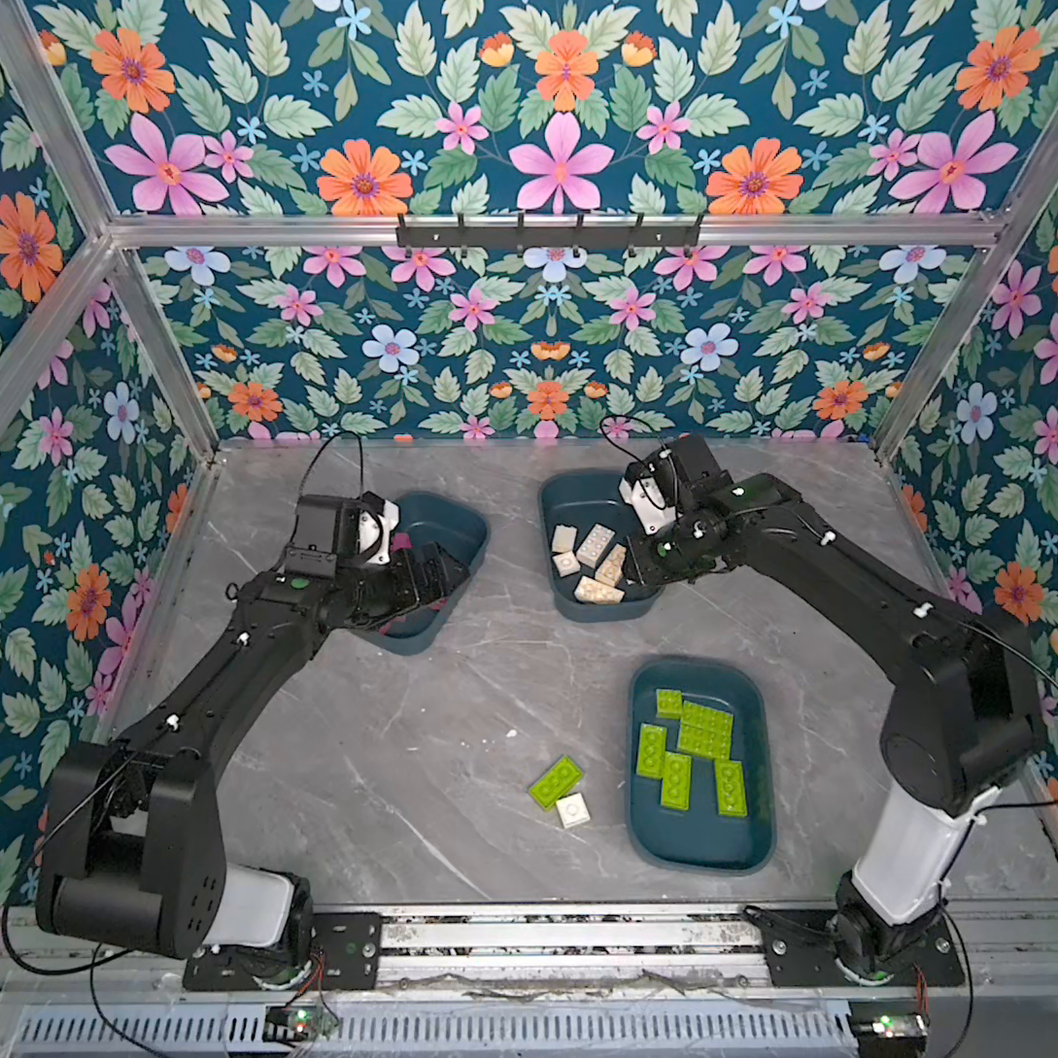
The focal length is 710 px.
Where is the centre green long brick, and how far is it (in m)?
(653, 749), 0.884 m
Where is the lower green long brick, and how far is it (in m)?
(564, 773), 0.870 m
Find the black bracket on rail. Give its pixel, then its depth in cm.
(521, 238), 93.3 cm
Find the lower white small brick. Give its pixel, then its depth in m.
(572, 810), 0.837 m
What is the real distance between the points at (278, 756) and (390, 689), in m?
0.16
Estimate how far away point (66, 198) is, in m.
0.89
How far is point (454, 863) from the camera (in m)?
0.81
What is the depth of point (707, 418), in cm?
122.3
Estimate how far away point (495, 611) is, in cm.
101.5
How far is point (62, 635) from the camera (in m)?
0.90
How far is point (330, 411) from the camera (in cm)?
120.9
